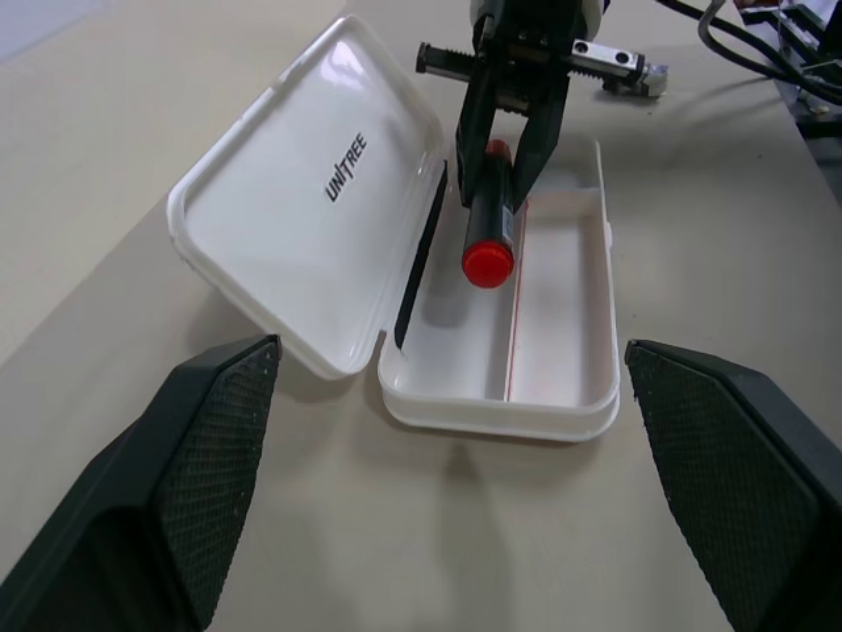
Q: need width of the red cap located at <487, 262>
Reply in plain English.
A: The real width of the red cap located at <487, 262> is roughly 2.0cm.
